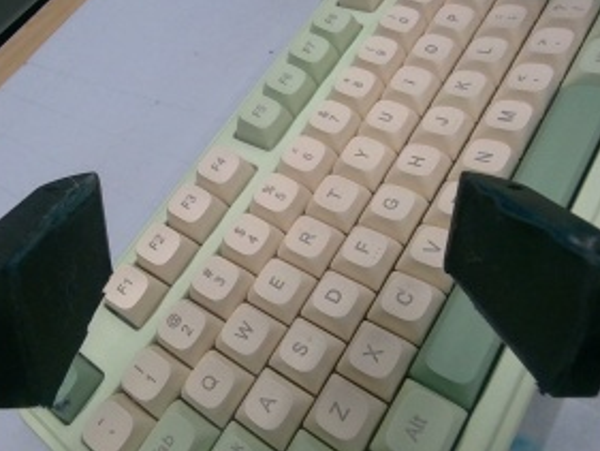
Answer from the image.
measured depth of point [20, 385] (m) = 0.07
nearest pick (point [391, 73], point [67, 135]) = point [391, 73]
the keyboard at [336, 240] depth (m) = 0.16
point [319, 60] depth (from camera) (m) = 0.20
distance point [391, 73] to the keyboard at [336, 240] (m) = 0.08
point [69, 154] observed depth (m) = 0.26
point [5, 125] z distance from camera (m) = 0.30
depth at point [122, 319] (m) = 0.16
